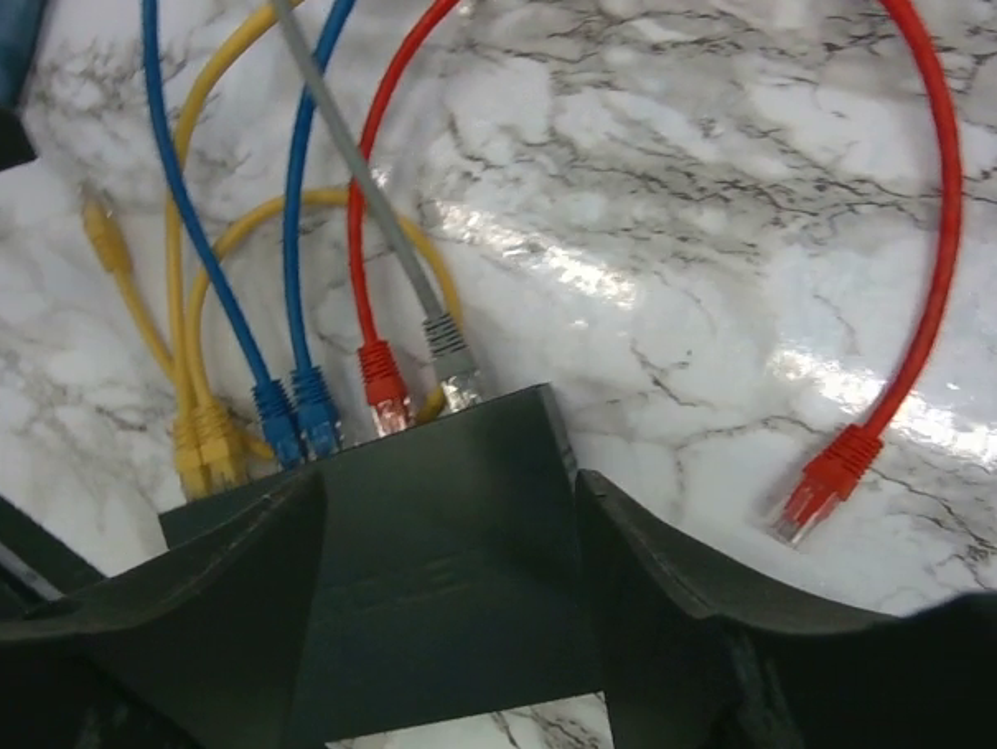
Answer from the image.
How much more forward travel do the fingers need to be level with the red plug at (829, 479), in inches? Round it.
1 in
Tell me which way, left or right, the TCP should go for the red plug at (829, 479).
right
